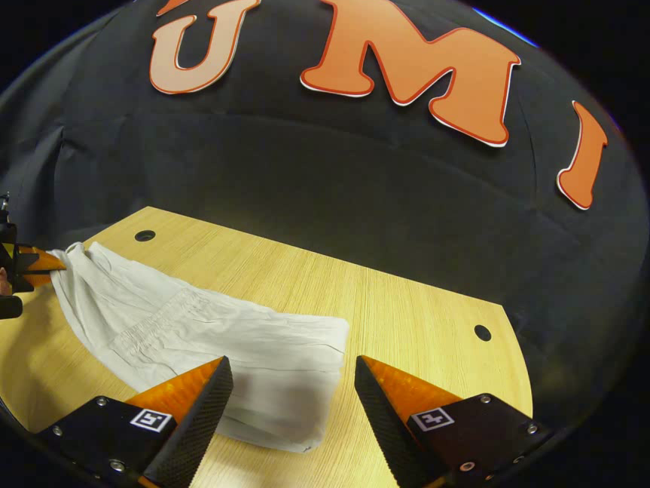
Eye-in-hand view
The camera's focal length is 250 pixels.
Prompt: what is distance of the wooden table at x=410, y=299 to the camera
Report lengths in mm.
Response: 493 millimetres

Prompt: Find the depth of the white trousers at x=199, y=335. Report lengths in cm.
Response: 28 centimetres

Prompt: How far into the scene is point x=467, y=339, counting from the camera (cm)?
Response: 42 centimetres

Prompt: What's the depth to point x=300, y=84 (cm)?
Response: 33 centimetres

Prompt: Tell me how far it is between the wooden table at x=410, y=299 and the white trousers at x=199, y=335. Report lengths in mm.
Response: 418 millimetres

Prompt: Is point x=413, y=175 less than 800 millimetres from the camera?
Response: yep

